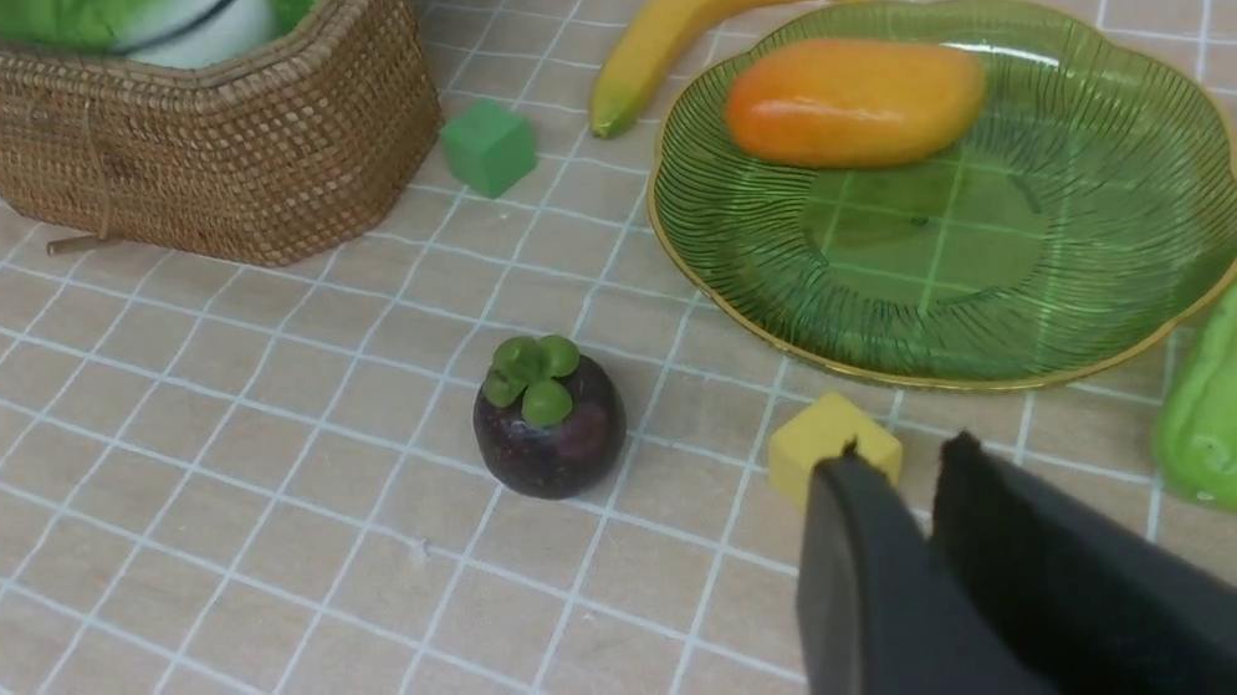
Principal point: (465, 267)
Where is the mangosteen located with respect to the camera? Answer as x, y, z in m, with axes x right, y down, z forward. [0.033, 0.055, 0.445]
